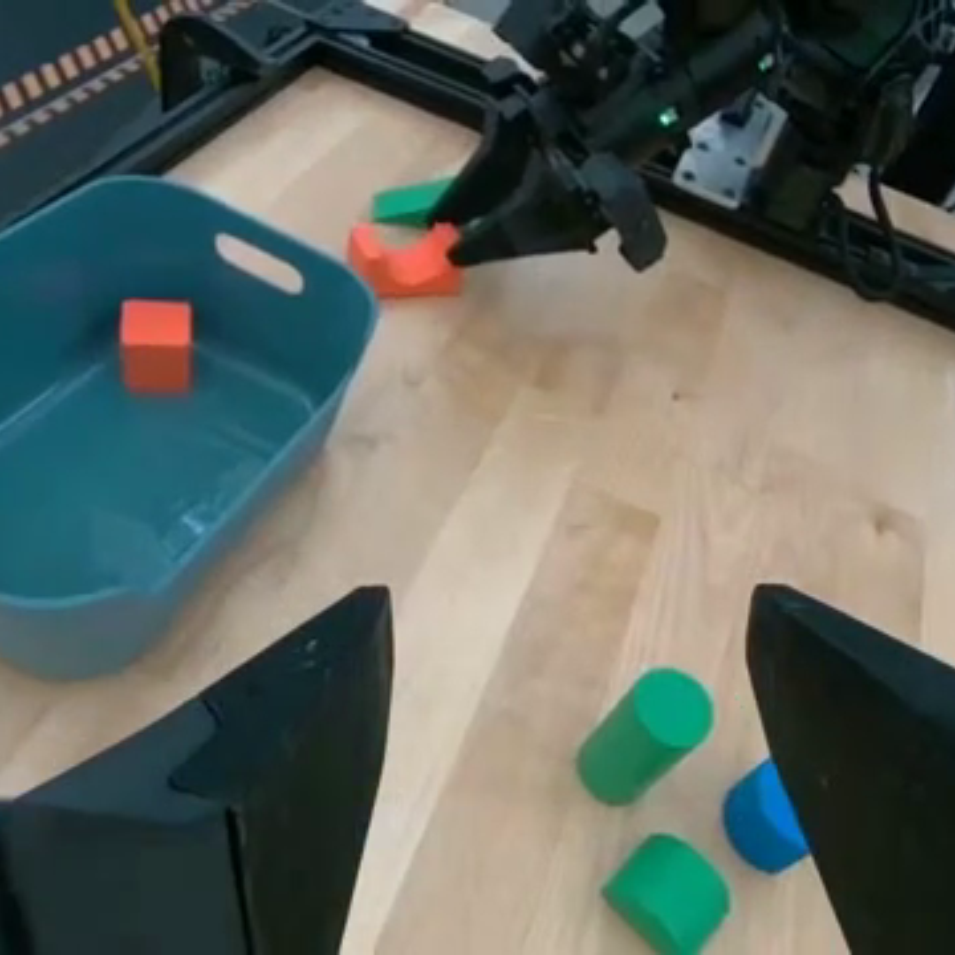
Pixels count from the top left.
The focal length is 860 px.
Operator: How wide does the red cube measure? In millimetres, please.
Robot: 31
Operator: Guess how far the red cube is from the lens. In millimetres, please.
Robot: 386
